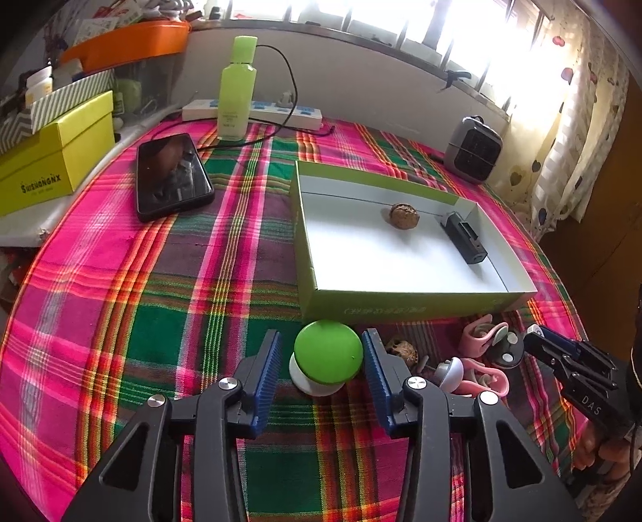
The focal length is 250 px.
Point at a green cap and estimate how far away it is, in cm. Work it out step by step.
Location: (328, 355)
Endpoints: (293, 352), (363, 352)
Size in pixels = 363 - 293 = 70 px
Actual size ≈ 3.0 cm
Depth = focal length · actual size / size in pixels = 250 · 3.0 / 70 = 10.7 cm
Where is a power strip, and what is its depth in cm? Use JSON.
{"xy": [281, 113], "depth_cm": 34.9}
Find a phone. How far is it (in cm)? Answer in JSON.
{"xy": [173, 177], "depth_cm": 19.6}
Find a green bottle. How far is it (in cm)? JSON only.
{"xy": [238, 92], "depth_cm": 24.2}
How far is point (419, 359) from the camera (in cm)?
15.0
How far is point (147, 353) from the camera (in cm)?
11.1
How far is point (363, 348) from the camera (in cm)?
10.5
